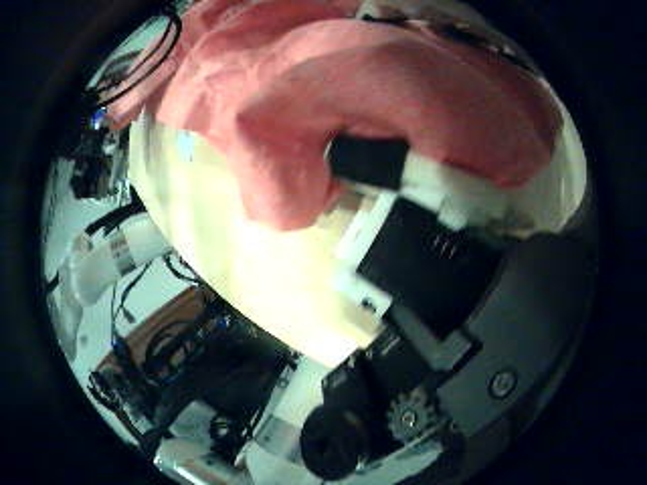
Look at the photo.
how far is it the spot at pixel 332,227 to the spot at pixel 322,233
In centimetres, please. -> 0.7 cm
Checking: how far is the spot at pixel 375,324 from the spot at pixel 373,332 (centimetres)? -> 1.0 cm
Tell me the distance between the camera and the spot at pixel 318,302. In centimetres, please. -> 10.2 cm
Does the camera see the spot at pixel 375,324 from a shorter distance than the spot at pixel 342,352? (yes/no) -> yes
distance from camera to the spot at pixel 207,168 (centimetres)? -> 9.4 cm
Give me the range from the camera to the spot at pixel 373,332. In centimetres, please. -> 9.6 cm
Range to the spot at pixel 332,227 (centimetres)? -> 7.6 cm
